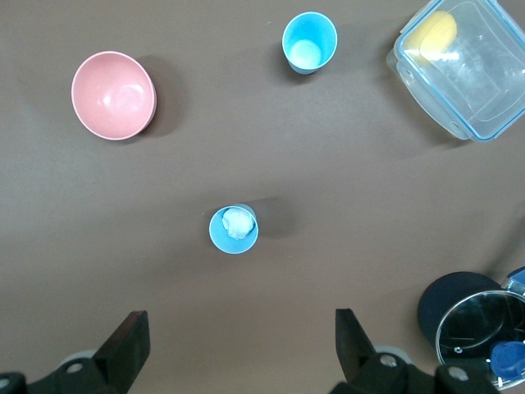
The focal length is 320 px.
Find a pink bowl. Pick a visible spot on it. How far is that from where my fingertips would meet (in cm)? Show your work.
Where the fingertips would meet: at (243, 313), depth: about 16.4 cm
Pink bowl: at (113, 98), depth: about 53.9 cm
Forward = object depth - fingertip depth = 53.9 - 16.4 = 37.5 cm
Right of the fingertips: about -24.7 cm
Down from the fingertips: about -23.1 cm
Total distance = sqrt(forward^2 + right^2 + down^2) = sqrt(37.5^2 + (-24.7)^2 + (-23.1)^2) = 50.5 cm
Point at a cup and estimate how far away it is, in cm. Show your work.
Location: (226, 244)
Edges: (210, 235), (257, 223)
Apparent size = sqrt((257 - 210)^2 + (235 - 223)^2) = 49 px
Real size: about 8.3 cm
Depth = focal length * real size / apparent size = 320 * 8.3 / 49 = 54.2 cm
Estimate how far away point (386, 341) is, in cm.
59.7
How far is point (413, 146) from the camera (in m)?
0.533
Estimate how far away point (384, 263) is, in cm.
57.1
